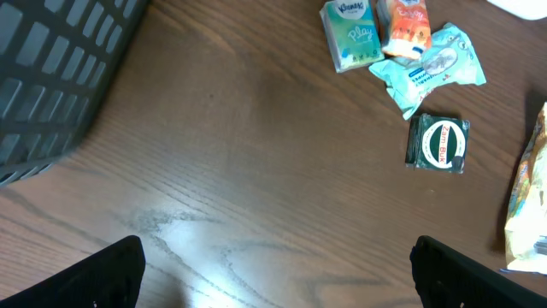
the dark green packet left/right of gripper = right
TCP correction for the snack bag at (403, 17) = right by 13.4 centimeters; up by 7.4 centimeters
forward distance from the jaw tips along the approach axis to the snack bag at (403, 17) = 25.2 centimeters
remaining stroke from the fingertips to the dark green packet = 22.9 centimeters
